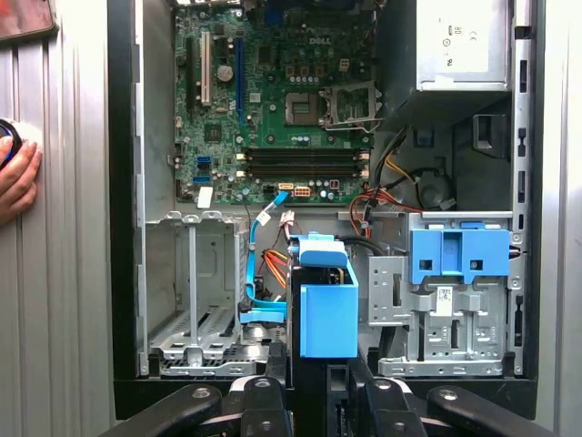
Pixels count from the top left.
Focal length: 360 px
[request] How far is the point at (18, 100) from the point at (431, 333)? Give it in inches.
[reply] 22.2
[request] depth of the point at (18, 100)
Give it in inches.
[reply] 18.3
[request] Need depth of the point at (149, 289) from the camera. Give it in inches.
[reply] 14.3
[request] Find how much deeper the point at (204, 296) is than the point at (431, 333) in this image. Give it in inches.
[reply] 6.2
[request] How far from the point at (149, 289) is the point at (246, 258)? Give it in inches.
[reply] 4.1
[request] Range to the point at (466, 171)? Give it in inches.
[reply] 16.1
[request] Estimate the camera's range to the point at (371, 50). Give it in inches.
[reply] 17.2
